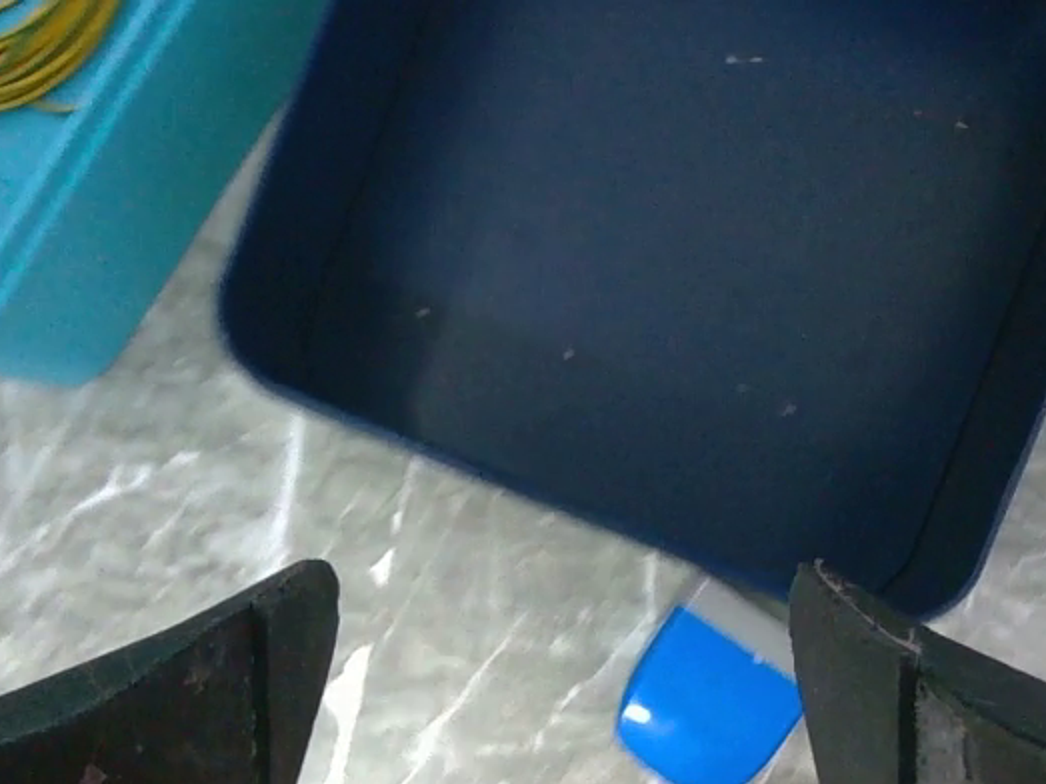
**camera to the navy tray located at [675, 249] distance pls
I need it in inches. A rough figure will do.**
10 in

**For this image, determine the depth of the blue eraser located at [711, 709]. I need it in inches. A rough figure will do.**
9 in

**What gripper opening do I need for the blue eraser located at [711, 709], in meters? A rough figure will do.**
0.04 m

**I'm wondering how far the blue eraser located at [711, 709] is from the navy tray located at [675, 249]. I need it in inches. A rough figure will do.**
5 in

